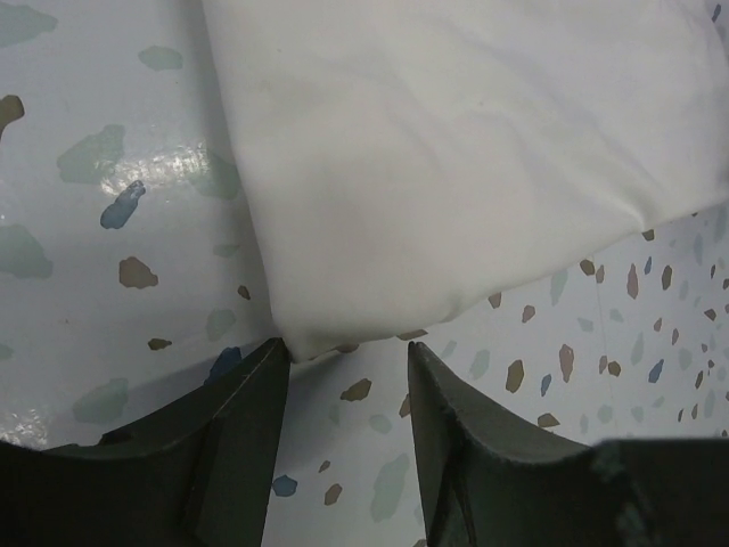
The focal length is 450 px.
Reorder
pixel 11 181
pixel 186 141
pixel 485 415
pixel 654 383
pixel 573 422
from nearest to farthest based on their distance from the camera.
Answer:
pixel 485 415 < pixel 11 181 < pixel 186 141 < pixel 573 422 < pixel 654 383

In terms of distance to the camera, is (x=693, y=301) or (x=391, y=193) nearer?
(x=391, y=193)

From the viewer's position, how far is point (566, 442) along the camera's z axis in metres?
0.07

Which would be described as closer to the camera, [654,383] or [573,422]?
[573,422]

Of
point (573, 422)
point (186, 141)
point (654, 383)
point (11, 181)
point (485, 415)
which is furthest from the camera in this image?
point (654, 383)

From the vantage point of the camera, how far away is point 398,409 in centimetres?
17.9

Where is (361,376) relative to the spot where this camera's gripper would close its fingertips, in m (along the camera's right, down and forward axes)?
(0.004, 0.013, 0.021)

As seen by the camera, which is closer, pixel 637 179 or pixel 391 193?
pixel 391 193

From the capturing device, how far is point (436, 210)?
0.491 feet

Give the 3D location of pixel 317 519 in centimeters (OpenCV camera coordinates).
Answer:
(-2.0, 8.9, 16.3)

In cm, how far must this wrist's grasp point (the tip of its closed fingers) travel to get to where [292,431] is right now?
3.7

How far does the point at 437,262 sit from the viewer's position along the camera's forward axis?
5.87 inches

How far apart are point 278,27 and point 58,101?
6.4cm

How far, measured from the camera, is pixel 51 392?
11.9cm

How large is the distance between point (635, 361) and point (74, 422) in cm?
28.3

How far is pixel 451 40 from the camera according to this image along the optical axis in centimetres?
17.9

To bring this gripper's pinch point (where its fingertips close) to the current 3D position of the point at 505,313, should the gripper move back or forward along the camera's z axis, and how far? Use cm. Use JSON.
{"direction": "forward", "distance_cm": 5.9}

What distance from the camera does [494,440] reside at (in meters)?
0.07

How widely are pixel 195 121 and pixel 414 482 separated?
160mm

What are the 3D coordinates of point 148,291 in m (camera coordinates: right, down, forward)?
(-0.066, 0.004, 0.130)

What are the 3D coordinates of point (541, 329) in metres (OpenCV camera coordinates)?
(0.085, 0.026, 0.221)

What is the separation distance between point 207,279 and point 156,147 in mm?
42

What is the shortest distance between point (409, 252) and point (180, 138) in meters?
0.08

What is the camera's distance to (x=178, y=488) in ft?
0.19

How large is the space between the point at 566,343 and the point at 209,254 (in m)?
0.18

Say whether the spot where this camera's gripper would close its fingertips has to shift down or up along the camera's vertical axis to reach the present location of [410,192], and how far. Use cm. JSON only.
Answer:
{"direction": "up", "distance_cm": 5.2}

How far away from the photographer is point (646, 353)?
0.27 m
